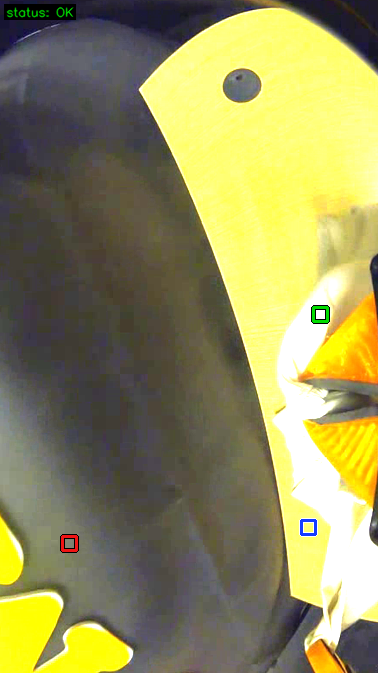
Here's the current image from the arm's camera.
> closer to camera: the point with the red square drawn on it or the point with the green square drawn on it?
point with the green square drawn on it
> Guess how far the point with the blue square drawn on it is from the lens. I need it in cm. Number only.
35.4
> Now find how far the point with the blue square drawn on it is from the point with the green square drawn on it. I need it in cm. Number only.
43.5
